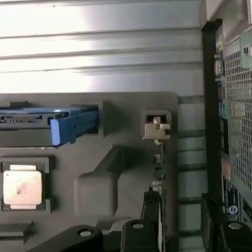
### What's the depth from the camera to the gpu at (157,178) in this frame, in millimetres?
286 millimetres

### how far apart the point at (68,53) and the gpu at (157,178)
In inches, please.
7.0 inches

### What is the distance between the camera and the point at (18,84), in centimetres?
36.9 centimetres

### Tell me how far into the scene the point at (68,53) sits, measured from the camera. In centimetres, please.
36.0 centimetres

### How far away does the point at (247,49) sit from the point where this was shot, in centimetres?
19.1 centimetres

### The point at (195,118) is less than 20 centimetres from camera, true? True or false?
false

